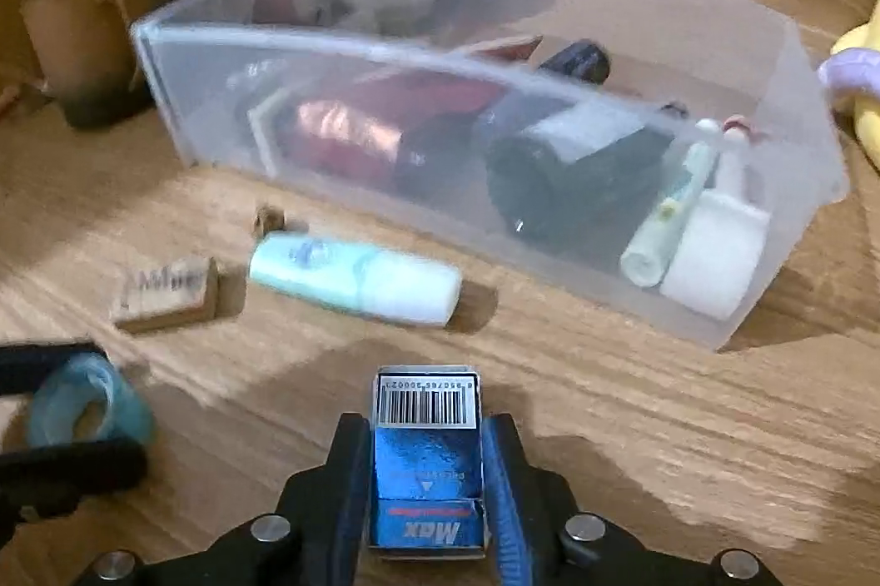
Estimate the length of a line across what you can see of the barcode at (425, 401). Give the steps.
True span ≈ 2.5 cm
Edge pixels: (378, 401), (475, 403)
Span in pixels = √((475 - 378)² + (403 - 401)²) = 97 px
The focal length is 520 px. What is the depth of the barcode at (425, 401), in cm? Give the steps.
Depth = focal length · true span / span in pixels = 520 · 2.5 / 97 = 13.4 cm
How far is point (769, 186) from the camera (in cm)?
9.9
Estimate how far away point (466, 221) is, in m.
0.171
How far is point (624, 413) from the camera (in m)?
0.139
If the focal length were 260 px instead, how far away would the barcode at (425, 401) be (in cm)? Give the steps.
Depth = focal length · true span / span in pixels = 260 · 2.5 / 97 = 6.7 cm
